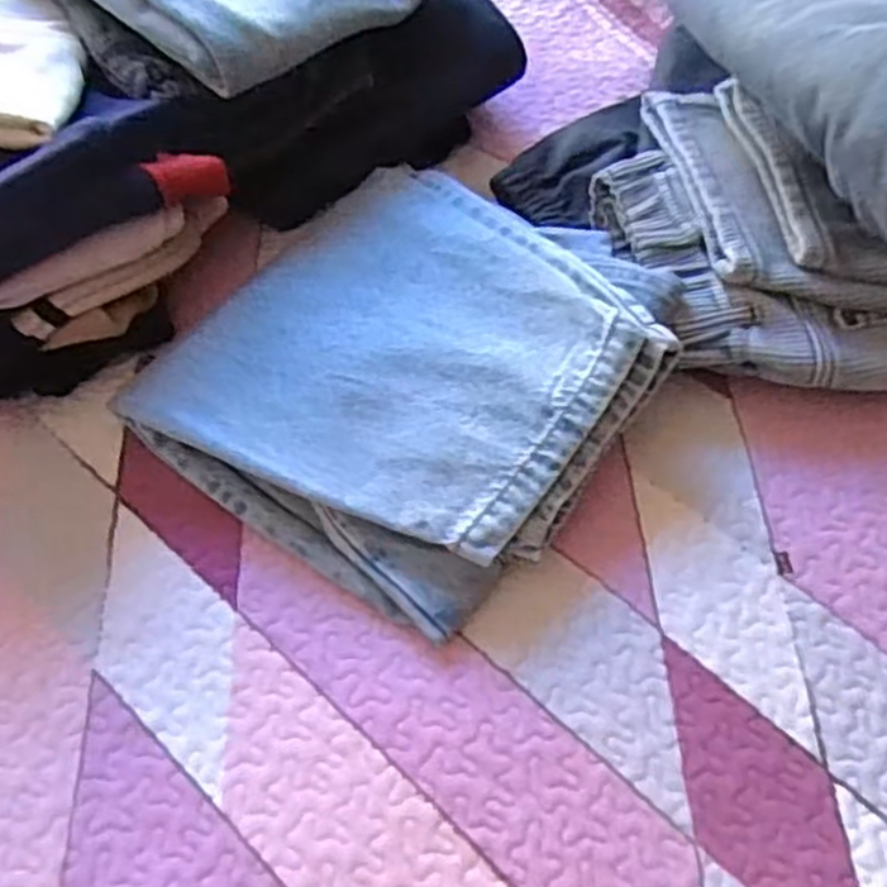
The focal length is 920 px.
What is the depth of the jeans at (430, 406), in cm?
53.1
